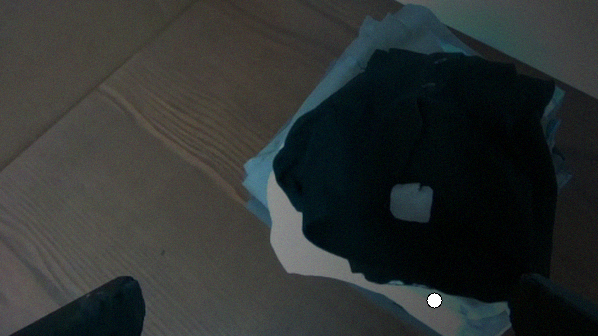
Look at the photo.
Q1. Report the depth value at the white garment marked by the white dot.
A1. 29.7 cm.

